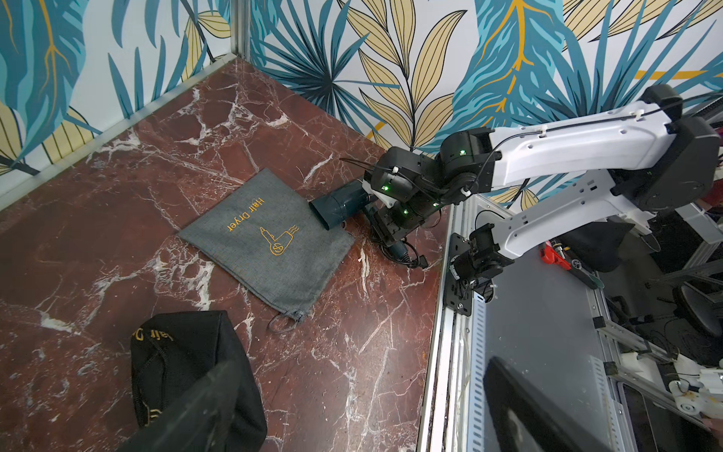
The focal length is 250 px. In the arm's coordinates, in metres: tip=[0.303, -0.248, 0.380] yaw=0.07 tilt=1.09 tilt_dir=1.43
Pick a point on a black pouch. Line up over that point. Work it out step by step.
Black pouch: pixel (187, 359)
Spot straight below the gripper: (269, 394)
Gap right in the picture ≈ -0.105 m
Gap up in the picture ≈ 0.029 m
Picture right, in the arm's axes = (cos(yaw), sin(yaw)) = (cos(0.07), sin(0.07)) = (0.998, 0.070)
Picture up, in the arm's axes = (-sin(yaw), cos(yaw)) = (-0.070, 0.998)
Move = gap right * picture right + gap up * picture up = -0.105 * (0.998, 0.070) + 0.029 * (-0.070, 0.998) = (-0.107, 0.022) m
Goal = tip + move = (0.303, -0.248) + (-0.107, 0.022) = (0.196, -0.226) m
Distance to move = sqrt((-0.107)^2 + 0.022^2) = 0.109 m
Already lined up (within 0.02 m)? 0.109 >= 0.02, so no
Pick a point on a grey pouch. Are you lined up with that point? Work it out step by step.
Grey pouch: pixel (270, 242)
Spot straight below the gripper: (269, 394)
Gap right in the picture ≈ -0.043 m
Gap up in the picture ≈ 0.232 m
Picture right, in the arm's axes = (cos(yaw), sin(yaw)) = (cos(0.07), sin(0.07)) = (0.998, 0.070)
Picture up, in the arm's axes = (-sin(yaw), cos(yaw)) = (-0.070, 0.998)
Move = gap right * picture right + gap up * picture up = -0.043 * (0.998, 0.070) + 0.232 * (-0.070, 0.998) = (-0.059, 0.229) m
Goal = tip + move = (0.303, -0.248) + (-0.059, 0.229) = (0.244, -0.019) m
Distance to move = sqrt((-0.059)^2 + 0.229^2) = 0.236 m
Lined up (within 0.02 m)? 0.236 >= 0.02, so no
